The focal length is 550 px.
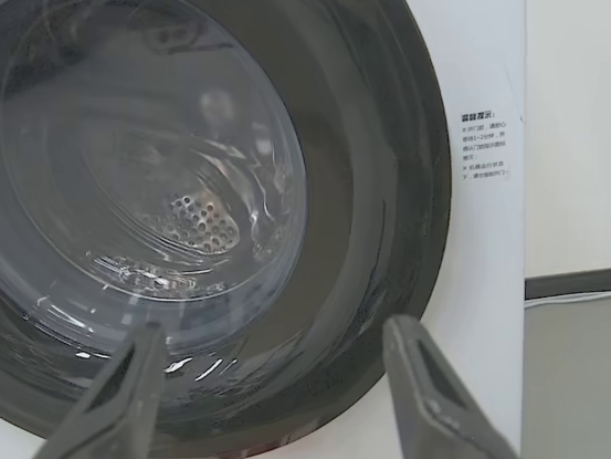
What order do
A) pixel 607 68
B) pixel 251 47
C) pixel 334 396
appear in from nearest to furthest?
pixel 251 47 → pixel 334 396 → pixel 607 68

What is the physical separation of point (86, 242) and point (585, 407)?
648mm

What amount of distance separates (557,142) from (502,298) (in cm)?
47.6

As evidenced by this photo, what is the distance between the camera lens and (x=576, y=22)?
2.400 ft

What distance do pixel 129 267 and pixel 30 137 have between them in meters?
0.13

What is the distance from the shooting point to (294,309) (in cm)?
39.7

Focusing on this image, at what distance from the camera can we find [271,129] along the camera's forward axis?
38.5 centimetres

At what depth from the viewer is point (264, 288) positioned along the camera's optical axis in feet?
1.35

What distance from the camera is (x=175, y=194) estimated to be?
440 millimetres

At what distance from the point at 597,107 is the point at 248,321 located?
0.62m

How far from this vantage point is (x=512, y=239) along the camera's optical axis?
1.295ft

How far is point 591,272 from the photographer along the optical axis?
88.2 cm

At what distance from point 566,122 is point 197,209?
58.9cm

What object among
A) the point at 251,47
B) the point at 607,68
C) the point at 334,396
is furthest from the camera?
the point at 607,68

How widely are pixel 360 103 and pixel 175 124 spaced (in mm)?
159

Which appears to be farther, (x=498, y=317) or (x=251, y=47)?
(x=498, y=317)

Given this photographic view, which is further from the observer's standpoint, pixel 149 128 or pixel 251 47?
pixel 149 128

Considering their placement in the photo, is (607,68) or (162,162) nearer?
(162,162)

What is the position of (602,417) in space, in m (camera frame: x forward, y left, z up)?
(0.704, -0.380, -0.242)

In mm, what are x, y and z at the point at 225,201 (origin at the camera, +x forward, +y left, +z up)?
(439, 65, 21)

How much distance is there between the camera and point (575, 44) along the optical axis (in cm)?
74.4

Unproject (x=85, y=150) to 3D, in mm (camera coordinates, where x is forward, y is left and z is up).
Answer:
(428, 178, 63)

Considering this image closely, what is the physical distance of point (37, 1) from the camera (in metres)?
0.35
